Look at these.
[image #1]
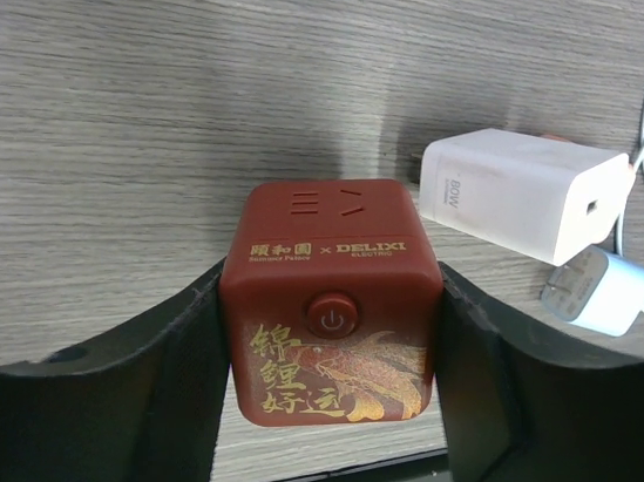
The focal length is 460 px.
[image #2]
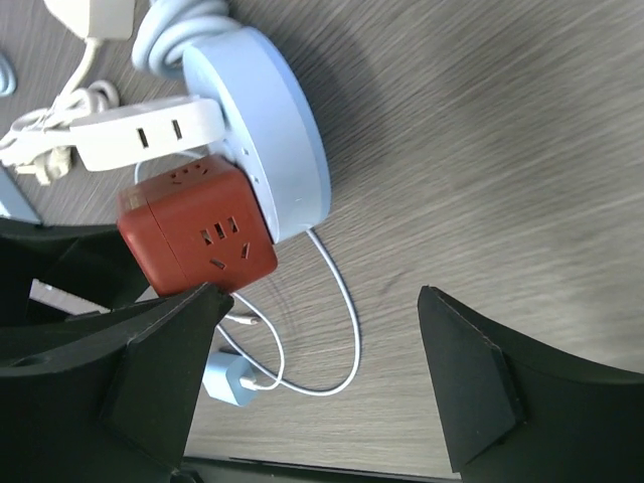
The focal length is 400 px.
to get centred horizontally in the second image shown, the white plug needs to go right.
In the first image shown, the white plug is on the right.
